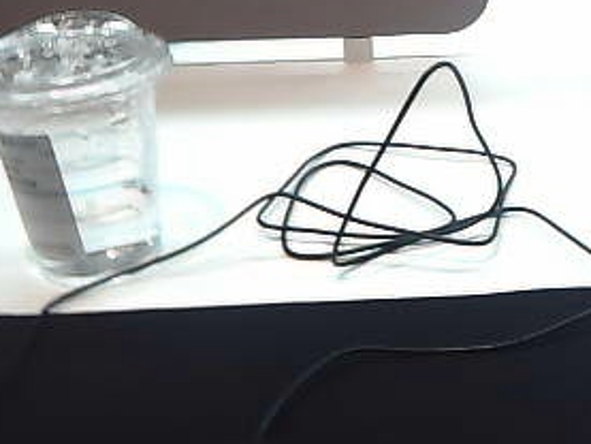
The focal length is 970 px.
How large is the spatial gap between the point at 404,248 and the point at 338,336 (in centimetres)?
8.3

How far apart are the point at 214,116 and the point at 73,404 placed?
0.993 feet

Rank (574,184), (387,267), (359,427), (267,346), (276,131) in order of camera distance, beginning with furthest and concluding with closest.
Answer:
(276,131) > (574,184) > (387,267) > (267,346) > (359,427)

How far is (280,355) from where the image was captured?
41.0 cm

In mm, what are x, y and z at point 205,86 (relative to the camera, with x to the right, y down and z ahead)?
(-65, -99, 715)

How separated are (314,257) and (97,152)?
0.115m

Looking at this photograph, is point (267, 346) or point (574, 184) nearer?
point (267, 346)

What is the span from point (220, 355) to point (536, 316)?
135 millimetres

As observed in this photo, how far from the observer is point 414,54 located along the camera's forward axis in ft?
2.427

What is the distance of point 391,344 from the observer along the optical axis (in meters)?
0.409

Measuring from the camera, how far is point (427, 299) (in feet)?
1.431

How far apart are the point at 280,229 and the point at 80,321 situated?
11.4 cm

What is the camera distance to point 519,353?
1.292 feet

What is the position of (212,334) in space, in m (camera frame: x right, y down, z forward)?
(-0.035, 0.048, 0.429)

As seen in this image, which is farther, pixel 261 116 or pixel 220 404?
pixel 261 116

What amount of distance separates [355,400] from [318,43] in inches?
17.97

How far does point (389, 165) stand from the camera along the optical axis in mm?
570

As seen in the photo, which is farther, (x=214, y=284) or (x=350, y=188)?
(x=350, y=188)

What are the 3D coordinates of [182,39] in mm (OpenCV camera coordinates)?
(-87, -140, 750)

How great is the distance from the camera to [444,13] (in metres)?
0.708

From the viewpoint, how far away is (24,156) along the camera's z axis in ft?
1.469

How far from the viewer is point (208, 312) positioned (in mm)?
445

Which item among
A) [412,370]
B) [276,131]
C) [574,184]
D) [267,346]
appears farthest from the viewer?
[276,131]
